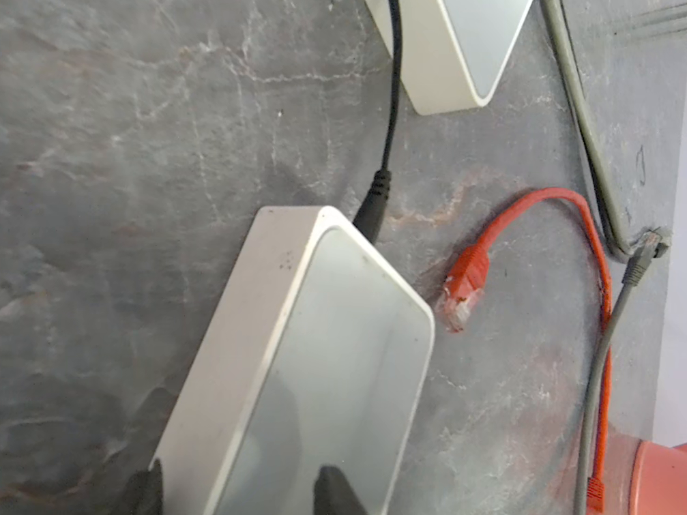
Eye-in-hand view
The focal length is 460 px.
> Please report the distance between the lens and the switch @ 311,366.
10.8 centimeters
> Please report the distance between the lens and the black power lead @ 373,210.
15.4 centimeters
> Please report the distance between the lens and the point at 433,266.
20.7 centimeters
> Please report the distance between the lens and the point at 645,91.
52.7 centimeters
